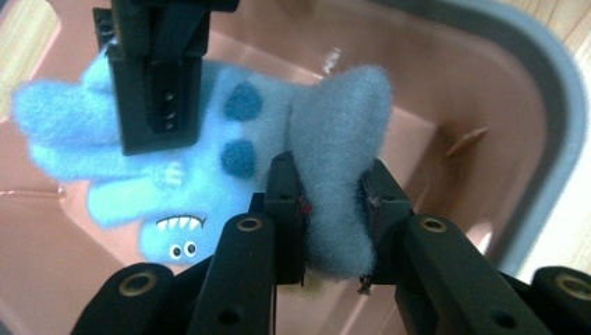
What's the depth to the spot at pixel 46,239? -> The camera is 18.8 centimeters from the spot at pixel 46,239.
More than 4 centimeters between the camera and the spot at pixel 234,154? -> Yes
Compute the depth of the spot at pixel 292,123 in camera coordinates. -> It's roughly 10.1 centimeters from the lens.
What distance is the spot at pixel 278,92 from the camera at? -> It's 10.2 centimeters away.
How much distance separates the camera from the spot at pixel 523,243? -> I'd estimate 7.9 centimeters.
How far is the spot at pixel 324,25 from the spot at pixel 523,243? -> Approximately 11.6 centimeters.
